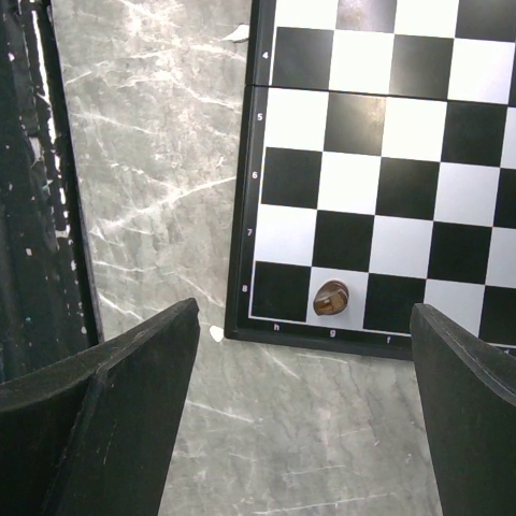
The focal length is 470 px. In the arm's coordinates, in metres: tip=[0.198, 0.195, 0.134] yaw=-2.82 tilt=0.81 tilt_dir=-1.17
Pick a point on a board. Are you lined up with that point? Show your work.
Board: at (503, 161)
Going straight down, the gripper lands at: (325, 280)
Offset right in the image: about 0.093 m
Offset up in the image: about 0.063 m
Image right, in the arm's axes = (cos(yaw), sin(yaw)) = (cos(-2.82), sin(-2.82)) = (-0.949, -0.316)
Image up, in the arm's axes = (-sin(yaw), cos(yaw)) = (0.316, -0.949)
Move = offset right * image right + offset up * image up = 0.093 * (-0.949, -0.316) + 0.063 * (0.316, -0.949) = (-0.068, -0.089) m
Target = tip + move = (0.198, 0.195) + (-0.068, -0.089) = (0.130, 0.106) m
Length of the move = sqrt((-0.068)^2 + (-0.089)^2) = 0.112 m
Lined up (within 0.02 m)? 0.112 >= 0.02, so no
